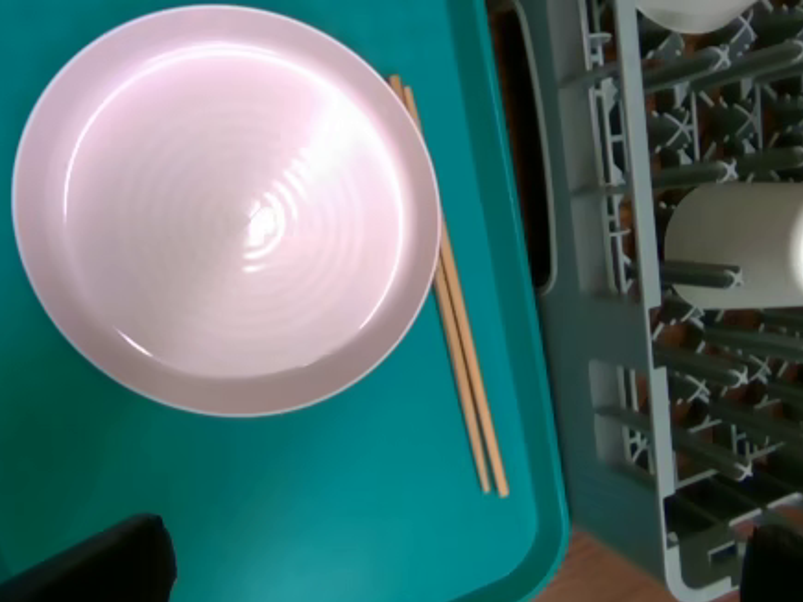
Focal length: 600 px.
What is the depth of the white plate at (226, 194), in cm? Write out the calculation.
Physical size: about 18.6 cm
Edge pixels: (13, 210), (438, 210)
Size in the image = 438 - 13 = 425 px
Depth = focal length * physical size / size in the image = 600 * 18.6 / 425 = 26.3 cm
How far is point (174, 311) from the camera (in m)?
0.285
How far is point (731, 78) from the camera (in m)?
0.338
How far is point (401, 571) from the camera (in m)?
0.353
